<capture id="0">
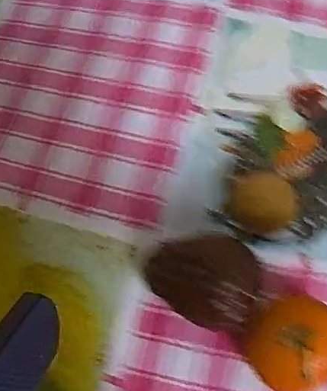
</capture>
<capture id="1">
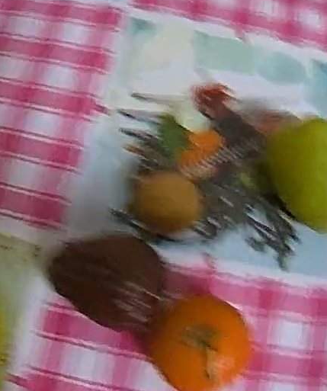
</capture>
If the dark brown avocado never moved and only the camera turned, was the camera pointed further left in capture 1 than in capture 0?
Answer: no
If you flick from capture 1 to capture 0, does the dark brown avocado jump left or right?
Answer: right
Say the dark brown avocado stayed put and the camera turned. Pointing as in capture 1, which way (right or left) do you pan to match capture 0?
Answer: left
